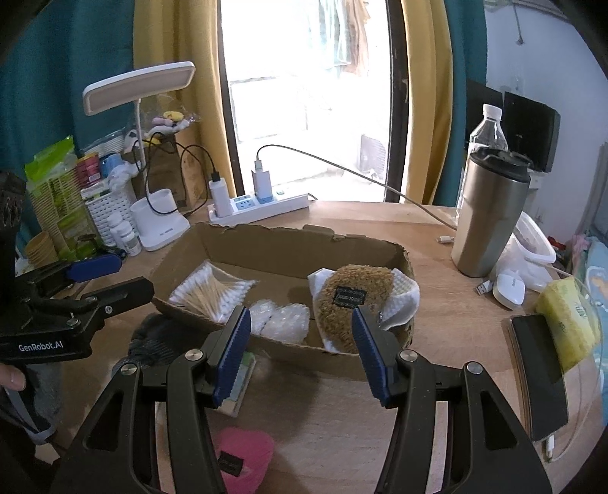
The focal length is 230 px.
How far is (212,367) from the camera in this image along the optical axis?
0.233ft

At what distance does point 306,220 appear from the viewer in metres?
0.412

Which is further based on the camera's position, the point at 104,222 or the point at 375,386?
the point at 104,222

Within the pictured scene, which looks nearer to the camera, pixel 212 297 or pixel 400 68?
pixel 212 297

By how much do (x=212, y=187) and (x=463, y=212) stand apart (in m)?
0.377

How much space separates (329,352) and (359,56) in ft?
5.385

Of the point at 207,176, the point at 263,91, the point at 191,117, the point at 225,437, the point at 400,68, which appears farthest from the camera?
the point at 263,91

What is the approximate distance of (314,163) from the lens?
208.3 centimetres

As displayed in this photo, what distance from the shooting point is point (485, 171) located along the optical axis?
0.614 ft

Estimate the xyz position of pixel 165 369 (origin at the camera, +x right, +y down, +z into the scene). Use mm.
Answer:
(-52, 47, 70)

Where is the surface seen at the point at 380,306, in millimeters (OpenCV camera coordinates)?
(64, 47, 176)

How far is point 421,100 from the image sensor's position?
2.137 ft

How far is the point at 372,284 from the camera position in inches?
7.10

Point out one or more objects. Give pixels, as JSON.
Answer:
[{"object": "pink plush heart", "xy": [243, 456]}, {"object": "black label", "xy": [353, 300]}]

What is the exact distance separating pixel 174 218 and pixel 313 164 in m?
1.841

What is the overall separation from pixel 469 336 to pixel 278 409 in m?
0.213

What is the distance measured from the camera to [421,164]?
80.3 centimetres

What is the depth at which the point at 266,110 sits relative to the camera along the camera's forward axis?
5.459 feet
